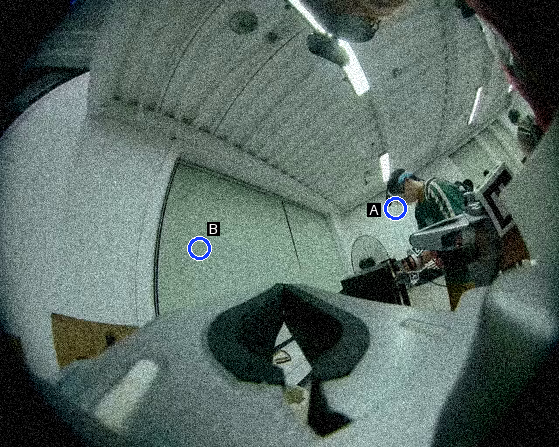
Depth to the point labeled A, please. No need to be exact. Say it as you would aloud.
Three hundred centimetres
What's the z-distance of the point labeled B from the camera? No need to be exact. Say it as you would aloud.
One hundred six centimetres
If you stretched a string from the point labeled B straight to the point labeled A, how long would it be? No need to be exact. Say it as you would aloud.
Four hundred forty-seven centimetres
